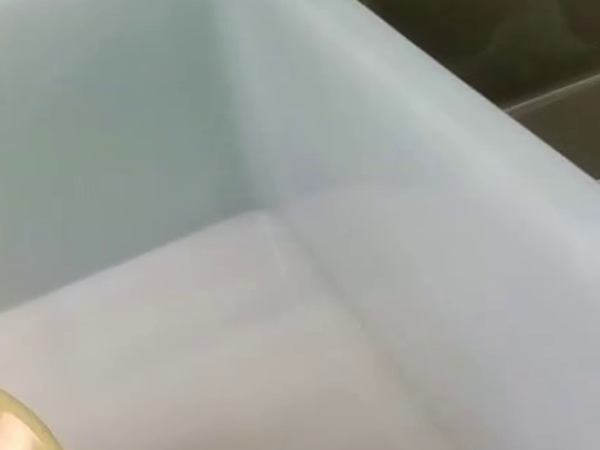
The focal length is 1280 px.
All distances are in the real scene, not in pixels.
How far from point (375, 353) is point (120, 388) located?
0.367 ft

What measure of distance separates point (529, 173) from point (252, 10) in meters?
0.225

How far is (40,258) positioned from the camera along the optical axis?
0.619 metres

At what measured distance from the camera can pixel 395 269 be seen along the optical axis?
0.480 metres

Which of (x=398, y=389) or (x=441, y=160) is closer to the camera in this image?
(x=441, y=160)

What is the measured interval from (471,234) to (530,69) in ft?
1.050

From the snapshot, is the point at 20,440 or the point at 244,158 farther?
the point at 244,158

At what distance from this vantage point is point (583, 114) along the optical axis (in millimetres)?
670

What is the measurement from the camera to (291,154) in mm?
564

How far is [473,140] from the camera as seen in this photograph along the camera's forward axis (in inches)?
14.78

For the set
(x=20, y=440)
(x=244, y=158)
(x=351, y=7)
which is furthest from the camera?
(x=244, y=158)

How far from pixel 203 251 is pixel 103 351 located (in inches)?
2.87

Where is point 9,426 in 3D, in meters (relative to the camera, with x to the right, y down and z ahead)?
(-0.078, 0.054, 0.365)

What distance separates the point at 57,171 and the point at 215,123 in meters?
0.075

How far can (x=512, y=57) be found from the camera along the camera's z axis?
68.2 cm

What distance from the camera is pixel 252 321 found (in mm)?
579

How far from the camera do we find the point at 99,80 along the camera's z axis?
588 millimetres

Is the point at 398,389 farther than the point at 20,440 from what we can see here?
Yes

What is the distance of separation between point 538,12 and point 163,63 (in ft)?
0.689

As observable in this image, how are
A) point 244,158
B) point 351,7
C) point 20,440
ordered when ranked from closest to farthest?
point 20,440 → point 351,7 → point 244,158

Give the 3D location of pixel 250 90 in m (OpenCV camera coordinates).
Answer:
(-0.023, -0.062, 0.593)

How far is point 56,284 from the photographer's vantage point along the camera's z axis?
62.9 centimetres

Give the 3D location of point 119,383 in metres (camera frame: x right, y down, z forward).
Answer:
(-0.077, 0.068, 0.568)
